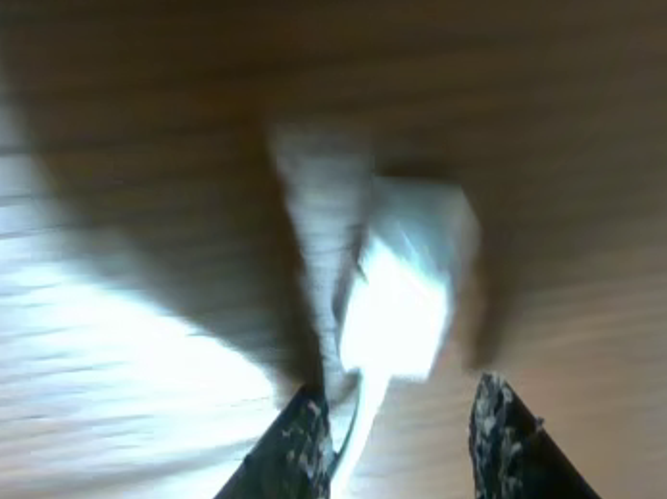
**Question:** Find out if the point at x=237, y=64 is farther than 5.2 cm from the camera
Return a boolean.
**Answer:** true

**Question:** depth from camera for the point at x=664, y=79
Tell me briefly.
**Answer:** Roughly 7.5 cm.

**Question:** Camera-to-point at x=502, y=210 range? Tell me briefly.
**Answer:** It's roughly 8.4 cm from the lens.

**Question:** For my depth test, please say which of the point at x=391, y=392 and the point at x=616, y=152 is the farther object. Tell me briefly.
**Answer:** The point at x=391, y=392 is the farther one.

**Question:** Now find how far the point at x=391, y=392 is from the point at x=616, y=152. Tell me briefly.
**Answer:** approx 5.3 cm

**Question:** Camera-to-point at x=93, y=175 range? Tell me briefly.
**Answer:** It's about 7.4 cm away.

